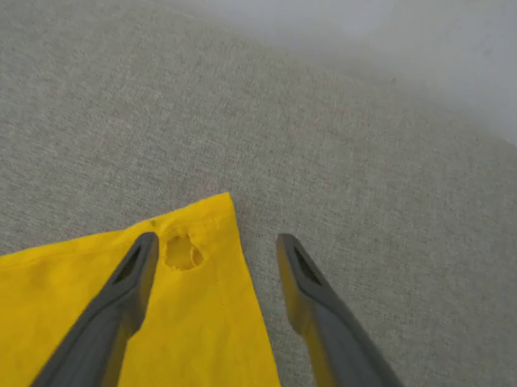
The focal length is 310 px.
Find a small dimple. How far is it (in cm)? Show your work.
Position in the image: (183, 255)
Opposite edges: (170, 240), (191, 268)
Size in pixels = sqrt((191 - 170)^2 + (268 - 240)^2) = 35 px
Physical size: about 1.9 cm
Depth = focal length * physical size / size in pixels = 310 * 1.9 / 35 = 16.8 cm
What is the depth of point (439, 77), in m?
0.306
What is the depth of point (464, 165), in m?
0.226
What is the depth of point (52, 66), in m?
0.191
